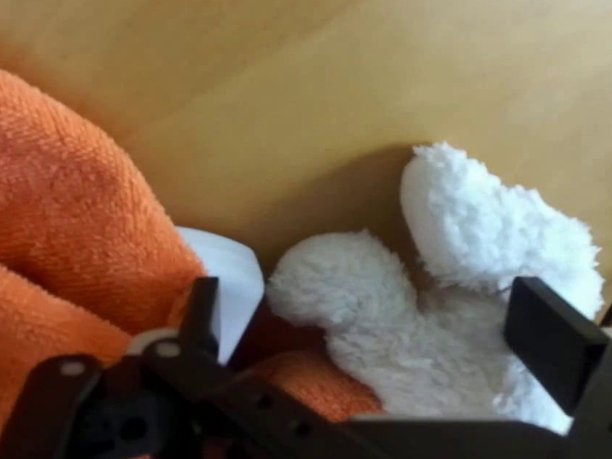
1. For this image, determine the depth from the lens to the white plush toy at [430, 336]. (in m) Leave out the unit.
0.167
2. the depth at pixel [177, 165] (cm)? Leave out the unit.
16.9
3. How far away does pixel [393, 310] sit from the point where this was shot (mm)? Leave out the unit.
173
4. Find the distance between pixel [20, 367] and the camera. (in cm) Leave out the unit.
12.6
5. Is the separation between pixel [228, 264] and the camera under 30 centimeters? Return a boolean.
True
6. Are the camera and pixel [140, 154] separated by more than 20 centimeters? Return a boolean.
False
